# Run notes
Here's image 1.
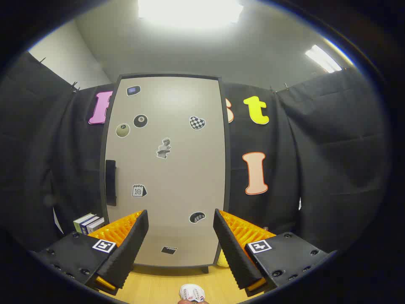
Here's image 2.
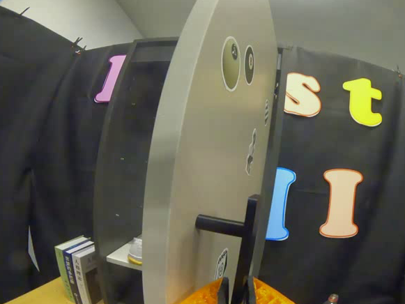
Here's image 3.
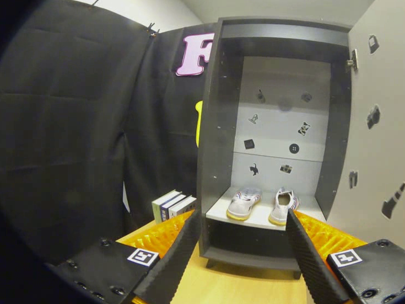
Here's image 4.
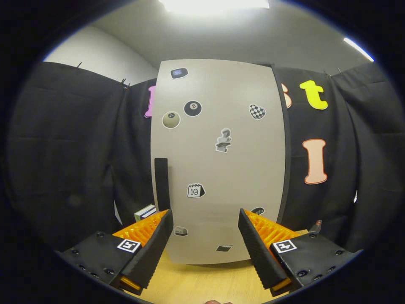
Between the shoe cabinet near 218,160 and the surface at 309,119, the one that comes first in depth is the shoe cabinet near 218,160.
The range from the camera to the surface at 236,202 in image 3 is 46.0 cm.
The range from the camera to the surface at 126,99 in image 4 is 96.0 cm.
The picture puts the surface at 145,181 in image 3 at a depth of 100.9 cm.
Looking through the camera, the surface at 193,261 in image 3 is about 58.9 cm away.
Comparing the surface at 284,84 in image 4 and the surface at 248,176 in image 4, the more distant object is the surface at 284,84 in image 4.
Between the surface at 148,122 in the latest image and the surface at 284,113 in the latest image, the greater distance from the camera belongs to the surface at 148,122 in the latest image.
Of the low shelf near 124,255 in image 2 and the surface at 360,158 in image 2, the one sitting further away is the surface at 360,158 in image 2.
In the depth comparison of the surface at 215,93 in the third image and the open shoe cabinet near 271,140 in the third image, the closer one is the surface at 215,93 in the third image.
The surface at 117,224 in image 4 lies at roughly 78.7 cm from the camera.
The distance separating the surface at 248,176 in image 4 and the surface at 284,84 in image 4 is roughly 81.7 cm.
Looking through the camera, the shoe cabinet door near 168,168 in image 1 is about 37.0 cm away.
